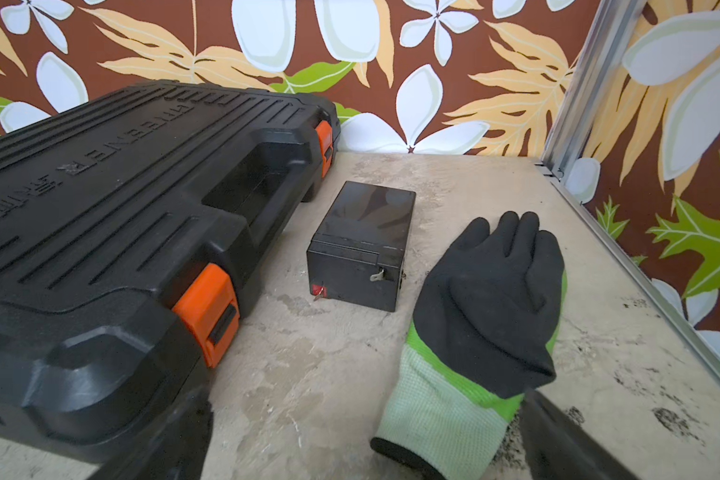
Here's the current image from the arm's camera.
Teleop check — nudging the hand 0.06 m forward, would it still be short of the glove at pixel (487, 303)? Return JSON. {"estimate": true}
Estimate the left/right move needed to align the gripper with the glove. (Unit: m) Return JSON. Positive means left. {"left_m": -0.091}
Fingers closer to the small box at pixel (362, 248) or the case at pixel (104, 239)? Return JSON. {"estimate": "small box"}
